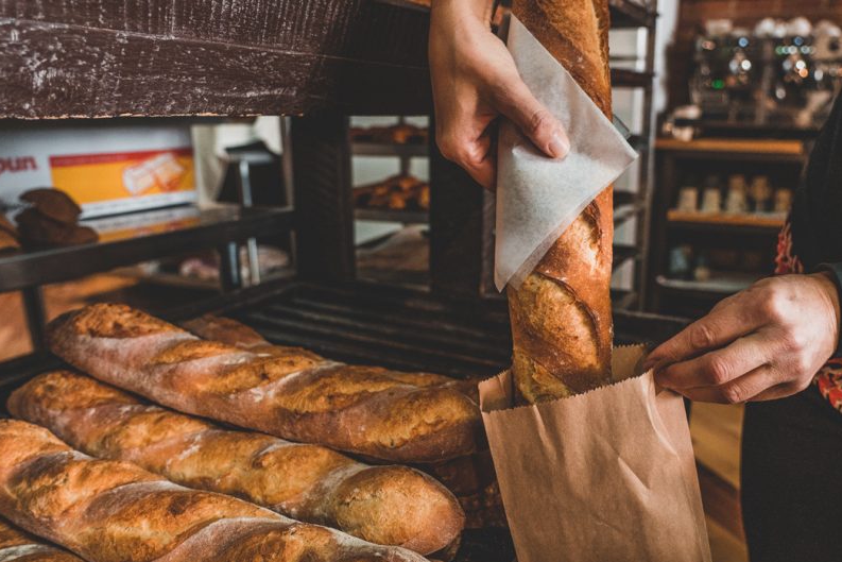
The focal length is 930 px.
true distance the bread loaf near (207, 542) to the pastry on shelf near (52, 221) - 83 cm.
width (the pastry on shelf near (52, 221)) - 9 cm.
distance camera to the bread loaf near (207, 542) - 70 cm.
